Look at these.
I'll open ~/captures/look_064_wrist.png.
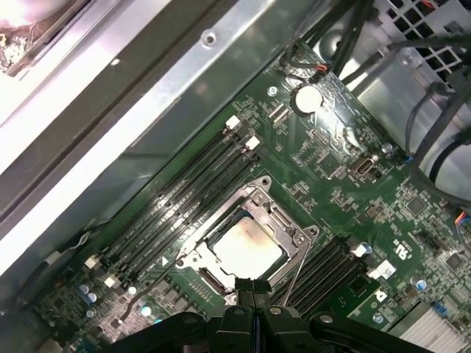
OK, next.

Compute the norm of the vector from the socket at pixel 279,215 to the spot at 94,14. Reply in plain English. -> 9.0 in or so.
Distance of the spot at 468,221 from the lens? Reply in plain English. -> I'd say 9.4 in.
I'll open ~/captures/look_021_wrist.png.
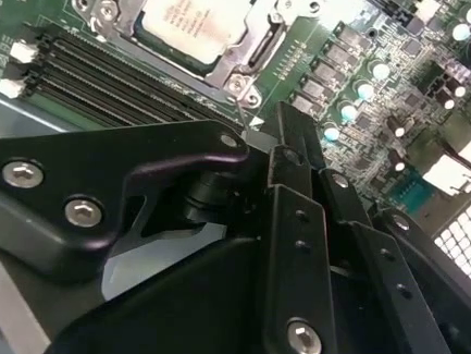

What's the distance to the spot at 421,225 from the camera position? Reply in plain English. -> 9.5 in.
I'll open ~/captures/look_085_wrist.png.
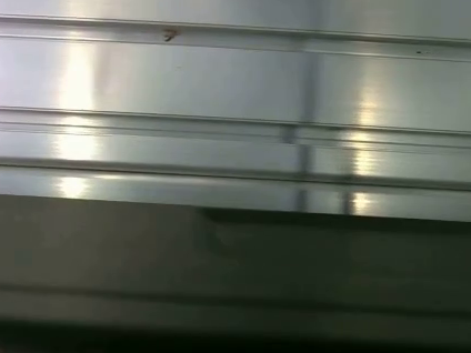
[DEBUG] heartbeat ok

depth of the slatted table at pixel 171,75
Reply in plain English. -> The depth is 8.1 in.
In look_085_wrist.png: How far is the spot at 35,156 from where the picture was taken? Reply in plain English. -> Roughly 7.7 in from the viewpoint.
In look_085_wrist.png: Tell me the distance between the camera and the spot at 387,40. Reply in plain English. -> Roughly 8.4 in from the viewpoint.
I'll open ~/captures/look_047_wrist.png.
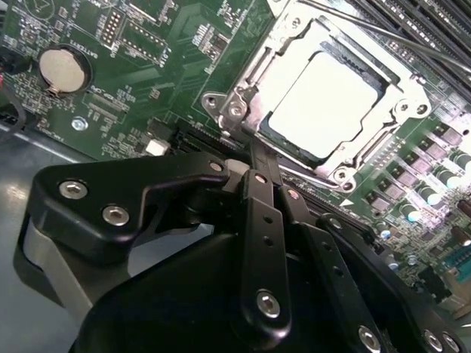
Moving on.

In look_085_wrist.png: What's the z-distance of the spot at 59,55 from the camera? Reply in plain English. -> Looks like 7.9 in.
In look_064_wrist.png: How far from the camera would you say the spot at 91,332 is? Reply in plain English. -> Roughly 9.5 in from the viewpoint.
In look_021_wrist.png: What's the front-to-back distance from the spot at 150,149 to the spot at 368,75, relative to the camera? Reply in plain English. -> Just about 4.9 in.
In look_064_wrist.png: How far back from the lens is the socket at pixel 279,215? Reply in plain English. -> About 9.0 in.
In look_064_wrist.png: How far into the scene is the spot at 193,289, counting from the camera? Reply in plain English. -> It's roughly 9.4 in from the lens.
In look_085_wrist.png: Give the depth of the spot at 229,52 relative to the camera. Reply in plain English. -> Roughly 8.2 in from the viewpoint.
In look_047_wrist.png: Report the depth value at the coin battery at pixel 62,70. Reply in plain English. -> The depth is 5.4 in.
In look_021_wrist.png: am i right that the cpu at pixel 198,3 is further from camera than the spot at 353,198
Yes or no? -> Yes.
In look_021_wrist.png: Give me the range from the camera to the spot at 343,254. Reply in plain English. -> It's 4.0 in away.
